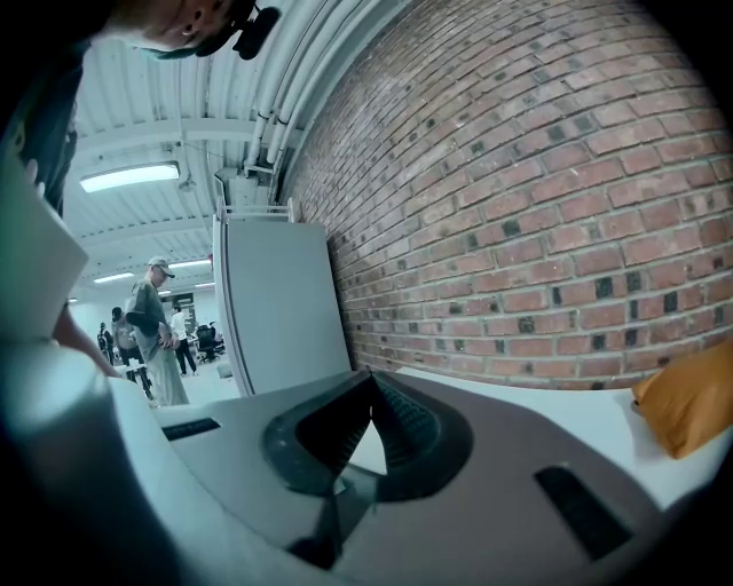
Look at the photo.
* **depth gap the surface at (262,373) vs the surface at (491,366):** 21.1 centimetres
* **depth gap the surface at (239,255) vs the surface at (504,348):** 25.1 centimetres
* **depth gap the surface at (301,258) vs the surface at (383,179):** 19.1 centimetres
* **the surface at (427,164) distance from lens:** 46.3 centimetres
